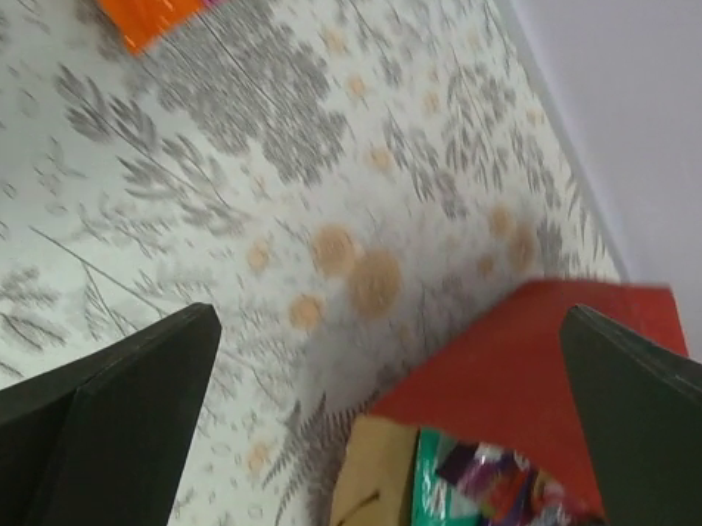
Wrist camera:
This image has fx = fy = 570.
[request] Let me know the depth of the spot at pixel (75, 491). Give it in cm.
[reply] 9.0 centimeters.
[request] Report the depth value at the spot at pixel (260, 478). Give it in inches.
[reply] 12.5 inches.
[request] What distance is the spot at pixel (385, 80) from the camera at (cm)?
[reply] 35.2 centimeters.
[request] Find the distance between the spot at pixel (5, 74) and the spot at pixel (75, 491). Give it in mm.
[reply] 192 millimeters.
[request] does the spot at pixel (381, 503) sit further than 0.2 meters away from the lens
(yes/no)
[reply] Yes.
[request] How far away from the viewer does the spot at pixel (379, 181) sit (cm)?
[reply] 35.7 centimeters.
